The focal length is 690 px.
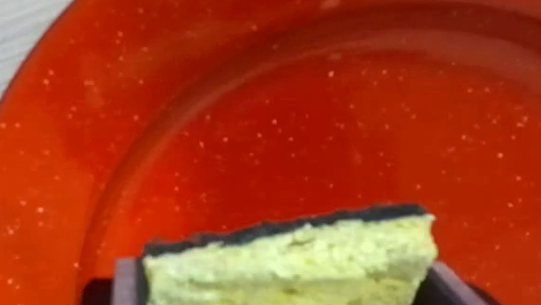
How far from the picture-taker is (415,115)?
0.682ft

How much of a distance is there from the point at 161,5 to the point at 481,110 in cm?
9.4

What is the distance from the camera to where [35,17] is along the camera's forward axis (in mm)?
192

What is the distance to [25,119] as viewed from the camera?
18.6 centimetres

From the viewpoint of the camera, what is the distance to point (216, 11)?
184mm

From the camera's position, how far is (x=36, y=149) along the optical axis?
19.0 cm

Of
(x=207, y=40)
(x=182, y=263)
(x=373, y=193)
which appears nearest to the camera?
(x=182, y=263)

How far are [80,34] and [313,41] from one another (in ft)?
0.208

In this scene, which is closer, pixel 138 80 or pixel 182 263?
pixel 182 263

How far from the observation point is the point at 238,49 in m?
0.193

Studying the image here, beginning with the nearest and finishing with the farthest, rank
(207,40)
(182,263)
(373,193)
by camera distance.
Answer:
(182,263) → (207,40) → (373,193)

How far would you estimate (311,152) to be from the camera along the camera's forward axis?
0.209 m

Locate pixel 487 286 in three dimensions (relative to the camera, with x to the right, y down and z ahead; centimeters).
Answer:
(6.5, 4.1, 22.2)

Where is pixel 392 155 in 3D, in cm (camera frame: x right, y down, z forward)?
(3.4, 0.1, 21.0)

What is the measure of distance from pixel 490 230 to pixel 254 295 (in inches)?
3.71

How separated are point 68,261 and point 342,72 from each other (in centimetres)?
9.8

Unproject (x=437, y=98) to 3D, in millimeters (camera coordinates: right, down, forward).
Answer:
(45, -14, 207)

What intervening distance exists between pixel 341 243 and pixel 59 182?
88mm

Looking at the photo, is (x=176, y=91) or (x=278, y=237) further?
(x=176, y=91)

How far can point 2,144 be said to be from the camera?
18.7cm

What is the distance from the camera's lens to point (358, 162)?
21.0cm

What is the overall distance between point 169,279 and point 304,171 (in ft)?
0.246

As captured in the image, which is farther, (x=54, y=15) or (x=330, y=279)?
(x=54, y=15)
